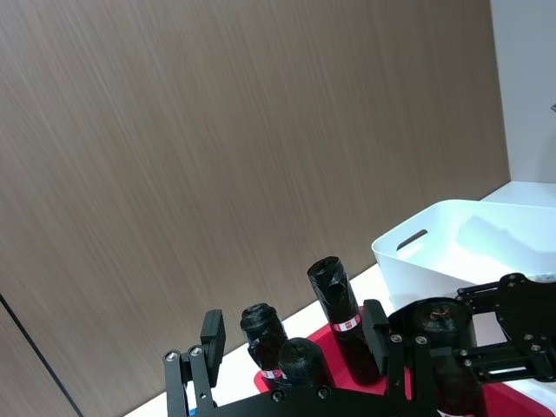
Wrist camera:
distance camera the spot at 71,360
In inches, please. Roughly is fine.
Close to 18 inches.
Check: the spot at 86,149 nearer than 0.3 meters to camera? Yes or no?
no
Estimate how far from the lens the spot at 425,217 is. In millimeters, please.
Estimated at 576 millimeters.
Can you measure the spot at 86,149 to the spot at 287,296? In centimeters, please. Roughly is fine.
My estimate is 39 centimeters.
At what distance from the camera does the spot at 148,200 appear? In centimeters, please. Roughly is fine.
The depth is 49 centimeters.
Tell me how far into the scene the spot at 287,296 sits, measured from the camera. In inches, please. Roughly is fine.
Its depth is about 24 inches.
